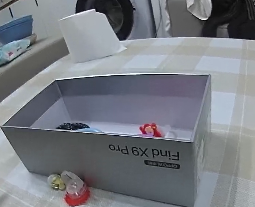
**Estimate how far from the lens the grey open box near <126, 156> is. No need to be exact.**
Roughly 6 in from the viewpoint.

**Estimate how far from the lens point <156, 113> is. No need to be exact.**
Roughly 9 in from the viewpoint.

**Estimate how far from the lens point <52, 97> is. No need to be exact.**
Roughly 10 in from the viewpoint.

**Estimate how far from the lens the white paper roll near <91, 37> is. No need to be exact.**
Roughly 21 in from the viewpoint.

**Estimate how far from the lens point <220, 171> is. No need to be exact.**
Roughly 7 in from the viewpoint.

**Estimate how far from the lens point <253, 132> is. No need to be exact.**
Roughly 8 in from the viewpoint.

